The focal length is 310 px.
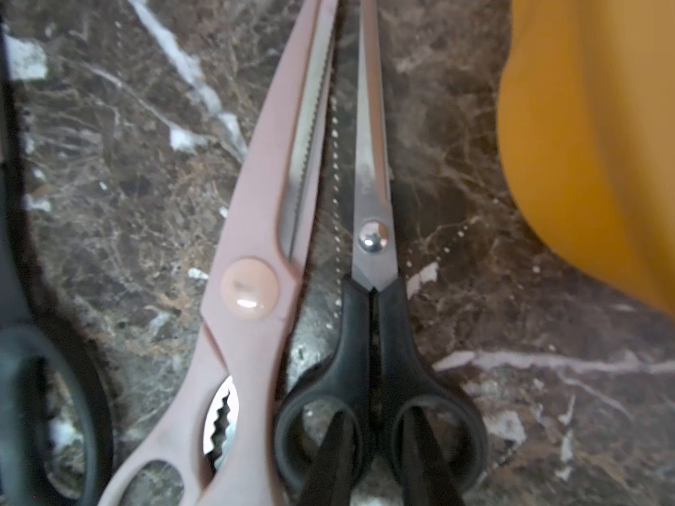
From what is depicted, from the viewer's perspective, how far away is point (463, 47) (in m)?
0.077

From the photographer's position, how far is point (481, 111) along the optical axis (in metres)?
0.078

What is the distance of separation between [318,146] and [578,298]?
0.274 feet

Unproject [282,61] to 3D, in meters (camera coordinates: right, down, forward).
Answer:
(-0.014, -0.047, 0.083)

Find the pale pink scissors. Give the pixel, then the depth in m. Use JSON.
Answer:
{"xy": [260, 245], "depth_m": 0.089}

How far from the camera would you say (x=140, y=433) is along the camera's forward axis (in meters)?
0.112

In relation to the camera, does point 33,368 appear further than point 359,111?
Yes

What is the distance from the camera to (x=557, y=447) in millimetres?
87

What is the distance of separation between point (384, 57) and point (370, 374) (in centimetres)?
8.4

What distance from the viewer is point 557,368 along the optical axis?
84mm

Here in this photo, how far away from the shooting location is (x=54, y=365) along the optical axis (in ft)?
0.348

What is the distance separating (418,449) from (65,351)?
0.366 ft

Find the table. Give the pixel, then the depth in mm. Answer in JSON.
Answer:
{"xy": [482, 216], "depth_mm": 82}

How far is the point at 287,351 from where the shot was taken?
3.86 inches

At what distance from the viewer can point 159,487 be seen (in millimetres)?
114

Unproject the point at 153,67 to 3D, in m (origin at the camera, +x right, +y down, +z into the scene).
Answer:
(-0.051, -0.049, 0.094)

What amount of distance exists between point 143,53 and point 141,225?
4.5 centimetres
